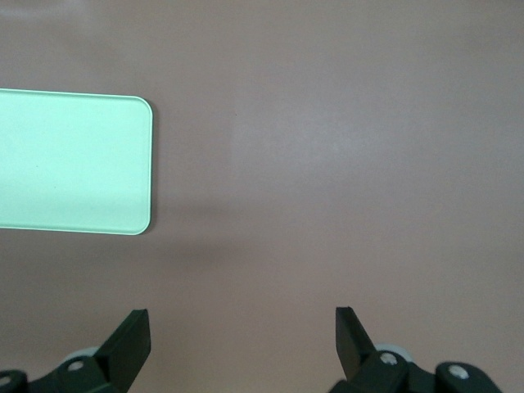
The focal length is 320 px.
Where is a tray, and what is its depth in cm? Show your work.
Location: (75, 149)
Edges: (71, 231), (78, 94)
Apparent size = √((78 − 71)² + (231 − 94)²) = 137 px
True size ≈ 26.8 cm
Distance = focal length × true size / apparent size = 320 × 26.8 / 137 = 62.6 cm
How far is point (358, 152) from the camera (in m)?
0.61
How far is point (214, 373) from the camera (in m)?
0.65
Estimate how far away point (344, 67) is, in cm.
59.8
